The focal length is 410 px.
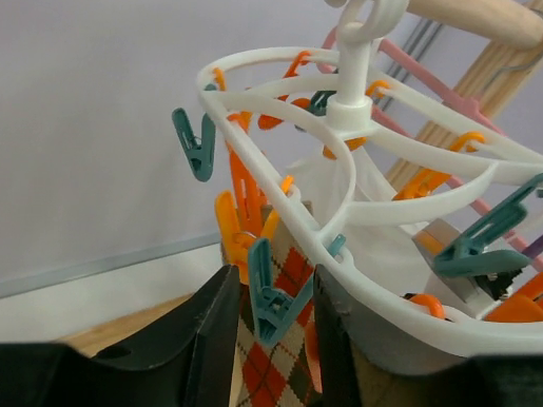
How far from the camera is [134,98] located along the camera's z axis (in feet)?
1.66

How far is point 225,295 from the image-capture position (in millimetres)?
114

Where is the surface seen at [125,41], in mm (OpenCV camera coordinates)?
(-157, -174, 449)

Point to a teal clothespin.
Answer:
(271, 304)

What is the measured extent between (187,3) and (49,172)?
26.1 cm

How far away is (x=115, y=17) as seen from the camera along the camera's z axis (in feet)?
1.39

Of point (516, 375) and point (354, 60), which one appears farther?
point (354, 60)

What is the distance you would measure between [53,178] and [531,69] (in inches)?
20.91

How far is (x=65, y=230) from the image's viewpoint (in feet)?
1.94

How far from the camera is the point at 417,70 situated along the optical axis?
1.356 feet

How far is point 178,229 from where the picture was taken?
2.507ft

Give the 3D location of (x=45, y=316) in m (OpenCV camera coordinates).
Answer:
(-0.319, 0.160, 0.570)

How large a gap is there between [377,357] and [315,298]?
61 mm

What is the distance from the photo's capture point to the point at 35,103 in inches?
17.17

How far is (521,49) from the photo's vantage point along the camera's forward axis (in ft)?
1.15

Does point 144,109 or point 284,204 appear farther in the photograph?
point 144,109

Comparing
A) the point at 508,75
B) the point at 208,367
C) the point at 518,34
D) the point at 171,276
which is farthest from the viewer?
the point at 171,276

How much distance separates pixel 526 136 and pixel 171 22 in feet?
1.83
